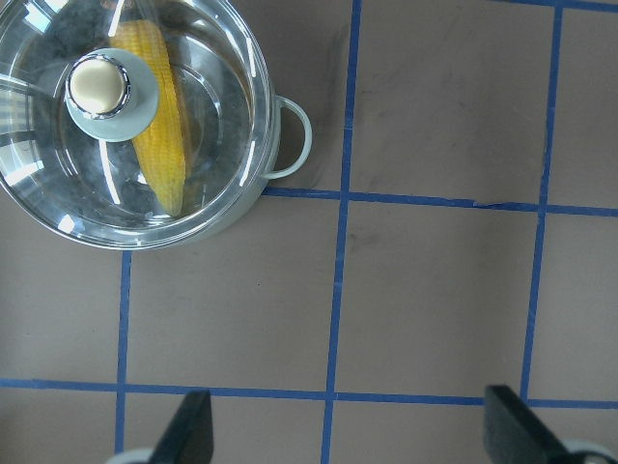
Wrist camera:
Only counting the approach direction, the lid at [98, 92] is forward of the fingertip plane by 16cm.
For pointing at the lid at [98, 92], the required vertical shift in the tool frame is up.
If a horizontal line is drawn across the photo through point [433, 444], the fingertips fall above it.
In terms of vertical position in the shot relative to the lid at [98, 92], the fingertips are further down.
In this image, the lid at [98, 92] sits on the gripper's left.
